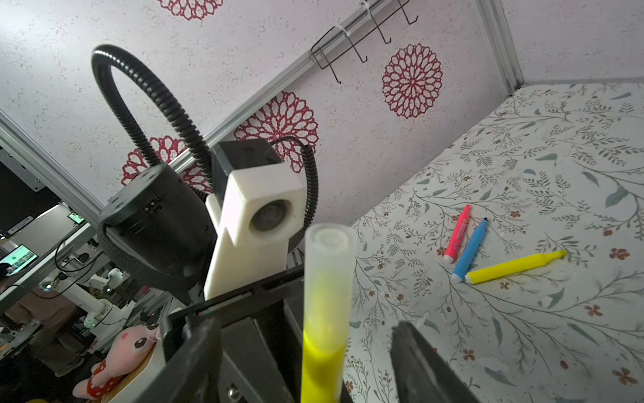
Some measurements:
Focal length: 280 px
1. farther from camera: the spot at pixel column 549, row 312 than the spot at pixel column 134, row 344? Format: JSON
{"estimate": false}
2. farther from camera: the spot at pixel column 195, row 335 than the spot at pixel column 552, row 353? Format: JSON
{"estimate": false}
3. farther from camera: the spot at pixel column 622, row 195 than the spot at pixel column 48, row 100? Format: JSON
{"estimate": false}
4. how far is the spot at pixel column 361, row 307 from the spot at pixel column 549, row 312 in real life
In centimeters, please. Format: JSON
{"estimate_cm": 26.4}
